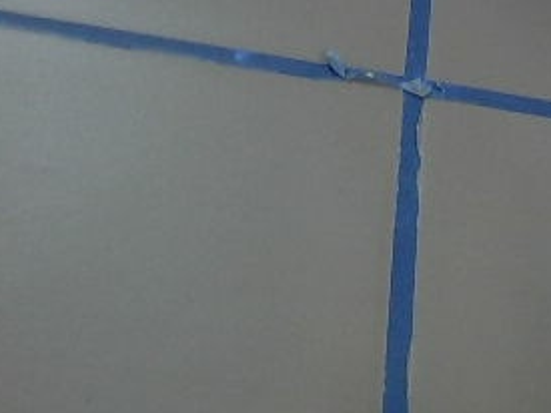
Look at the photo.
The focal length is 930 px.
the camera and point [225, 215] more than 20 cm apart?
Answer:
Yes
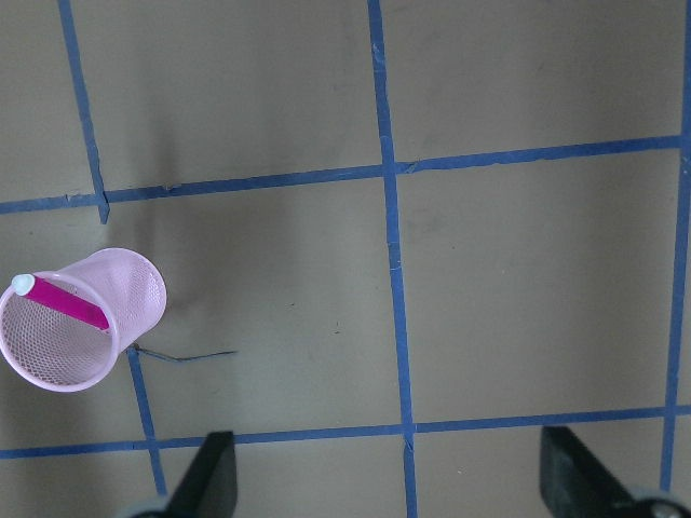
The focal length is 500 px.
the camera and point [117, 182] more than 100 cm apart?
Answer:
No
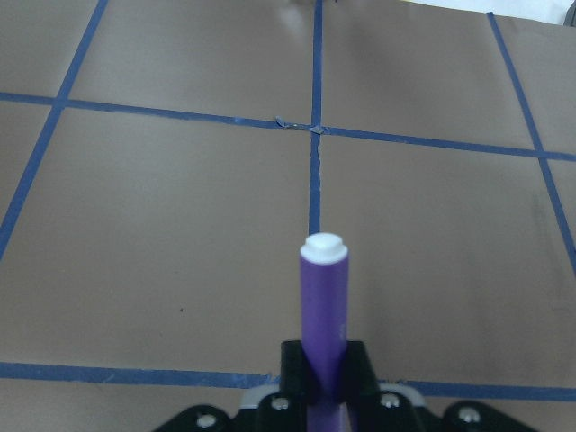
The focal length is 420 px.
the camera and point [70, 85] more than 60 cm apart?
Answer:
No
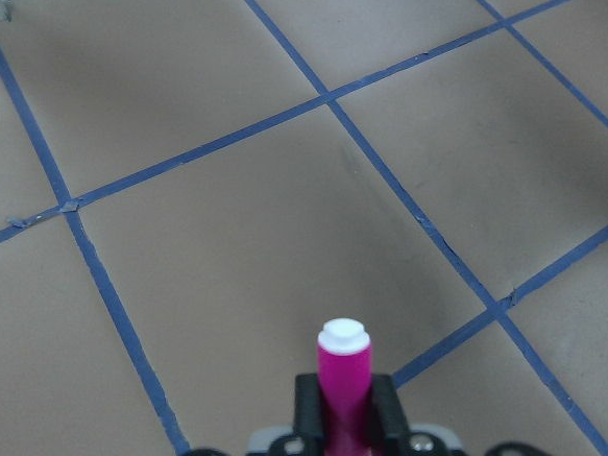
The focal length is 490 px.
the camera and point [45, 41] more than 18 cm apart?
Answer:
Yes
